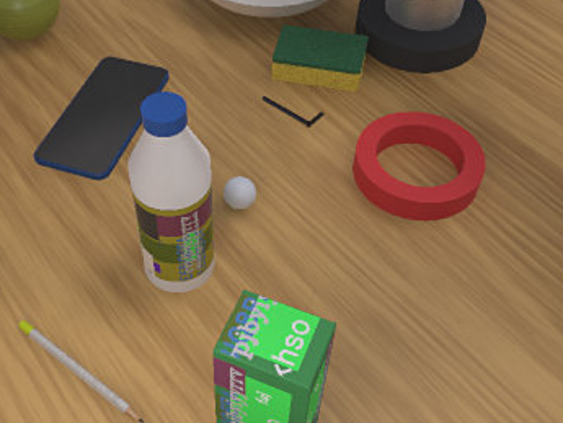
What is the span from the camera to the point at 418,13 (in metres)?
0.747

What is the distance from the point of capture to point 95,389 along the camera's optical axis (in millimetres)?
525

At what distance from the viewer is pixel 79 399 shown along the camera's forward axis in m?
0.523

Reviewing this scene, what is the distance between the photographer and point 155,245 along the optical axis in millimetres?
543

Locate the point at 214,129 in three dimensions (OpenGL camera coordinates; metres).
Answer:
(-0.065, 0.079, -0.707)

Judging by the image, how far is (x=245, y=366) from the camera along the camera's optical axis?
332 mm

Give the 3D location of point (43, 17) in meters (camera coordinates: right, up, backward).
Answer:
(-0.250, 0.205, -0.750)

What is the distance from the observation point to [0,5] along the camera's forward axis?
0.730 metres

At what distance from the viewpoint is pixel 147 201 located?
1.657ft

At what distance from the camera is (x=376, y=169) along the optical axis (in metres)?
0.650

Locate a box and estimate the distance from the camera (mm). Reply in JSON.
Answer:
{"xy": [268, 404], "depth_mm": 351}
